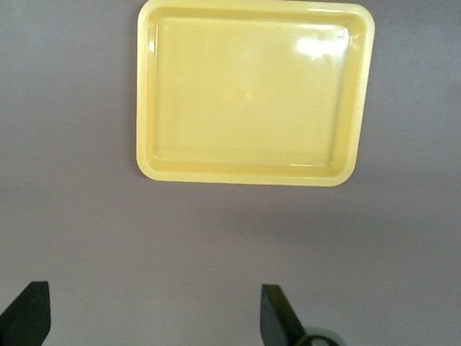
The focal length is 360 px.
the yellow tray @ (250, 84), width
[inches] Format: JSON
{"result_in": 13.3}
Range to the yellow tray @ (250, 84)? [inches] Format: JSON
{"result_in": 21.6}
